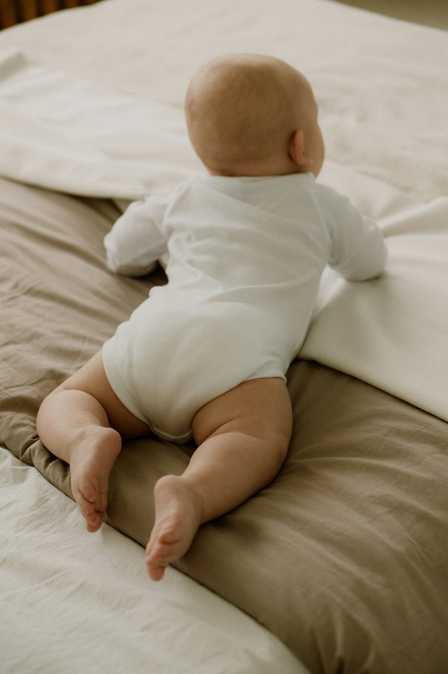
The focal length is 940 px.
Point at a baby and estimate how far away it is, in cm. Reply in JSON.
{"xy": [215, 305], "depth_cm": 89.1}
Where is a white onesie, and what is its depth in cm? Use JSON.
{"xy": [226, 286], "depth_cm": 91.1}
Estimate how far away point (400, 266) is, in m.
1.043
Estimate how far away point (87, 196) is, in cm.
119.2
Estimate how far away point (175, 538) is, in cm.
74.0
